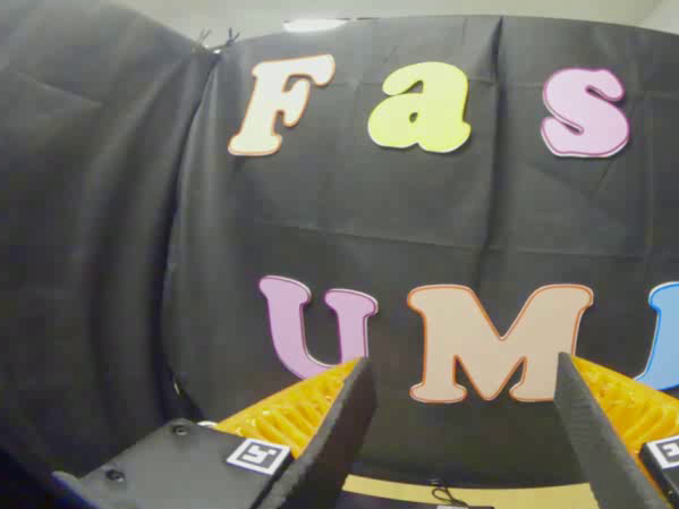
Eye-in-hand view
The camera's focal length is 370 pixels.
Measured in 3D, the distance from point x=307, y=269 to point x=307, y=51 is 24 in.
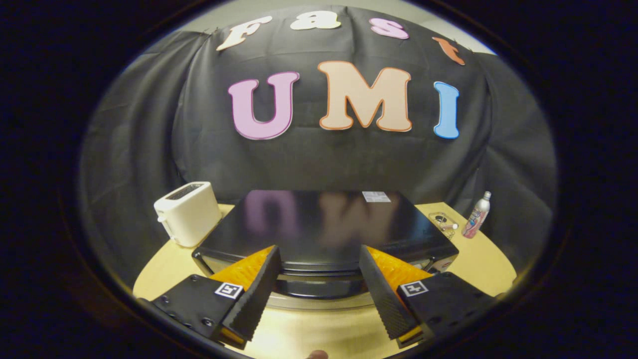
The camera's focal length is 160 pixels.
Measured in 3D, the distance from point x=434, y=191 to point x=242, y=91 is 39 in.
